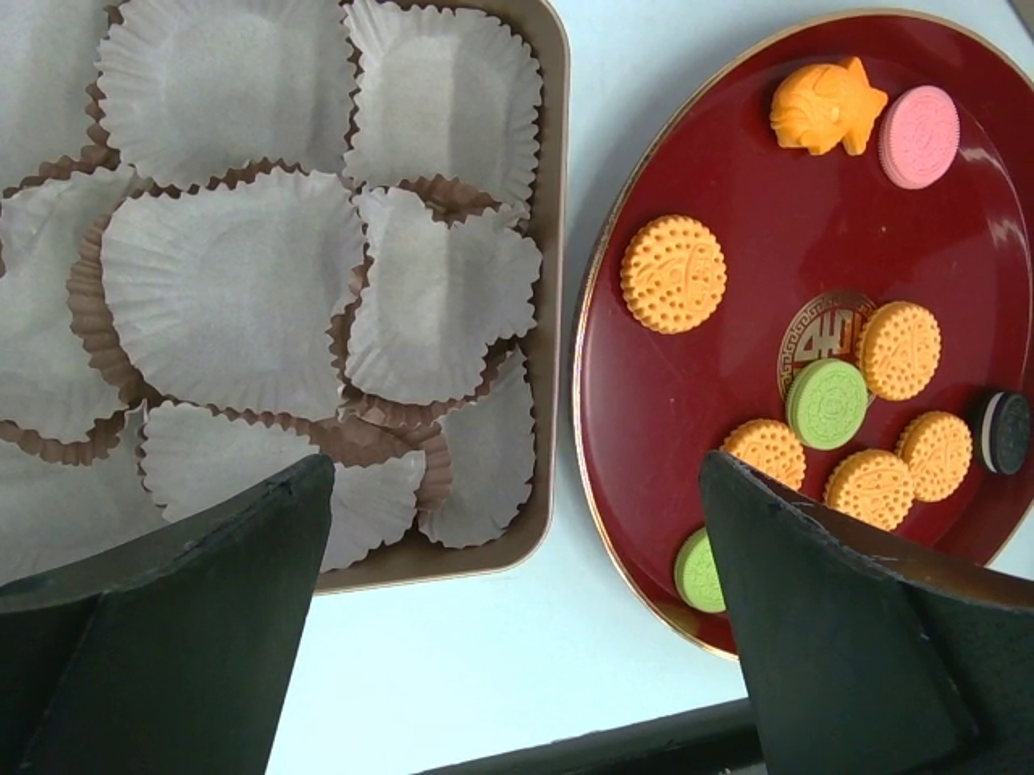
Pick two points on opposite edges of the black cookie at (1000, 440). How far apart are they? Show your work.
True size ~ 4.4 cm
Edge pixels: (1000, 391), (1000, 473)
Size in the image = 473 - 391 = 82 px
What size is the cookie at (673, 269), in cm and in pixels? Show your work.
True size ~ 4.9 cm
Edge pixels: (673, 215), (673, 335)
Size in the image = 335 - 215 = 120 px
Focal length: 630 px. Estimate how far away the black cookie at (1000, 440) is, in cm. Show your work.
Distance from the camera = focal length * true size / size in the image = 630 * 4.4 / 82 = 33.8 cm
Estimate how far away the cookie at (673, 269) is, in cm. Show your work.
Distance from the camera = focal length * true size / size in the image = 630 * 4.9 / 120 = 25.7 cm
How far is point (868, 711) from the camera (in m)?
0.078
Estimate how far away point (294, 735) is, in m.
0.260
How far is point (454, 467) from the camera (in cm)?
24.1
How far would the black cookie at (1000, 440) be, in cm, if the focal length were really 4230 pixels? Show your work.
Distance from the camera = focal length * true size / size in the image = 4230 * 4.4 / 82 = 227.0 cm
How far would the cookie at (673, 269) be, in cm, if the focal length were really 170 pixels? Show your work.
Distance from the camera = focal length * true size / size in the image = 170 * 4.9 / 120 = 6.9 cm
